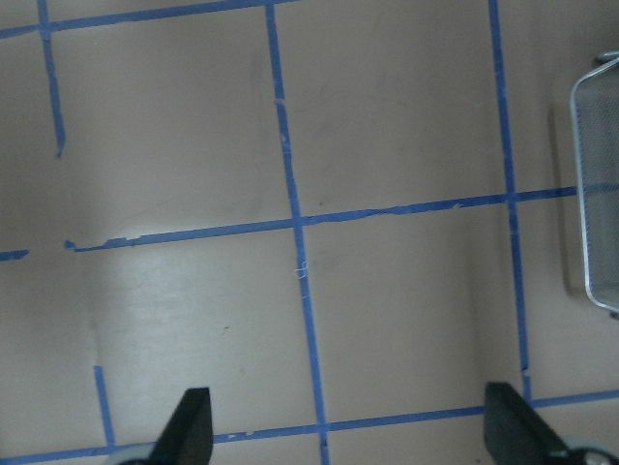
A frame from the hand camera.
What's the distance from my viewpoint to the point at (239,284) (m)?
0.507 metres
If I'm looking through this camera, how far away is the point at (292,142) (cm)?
49.4 centimetres
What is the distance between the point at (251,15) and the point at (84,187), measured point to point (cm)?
26.3 centimetres
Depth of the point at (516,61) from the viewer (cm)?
48.6 centimetres
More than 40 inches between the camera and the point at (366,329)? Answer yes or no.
no
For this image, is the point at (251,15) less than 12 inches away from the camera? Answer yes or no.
no
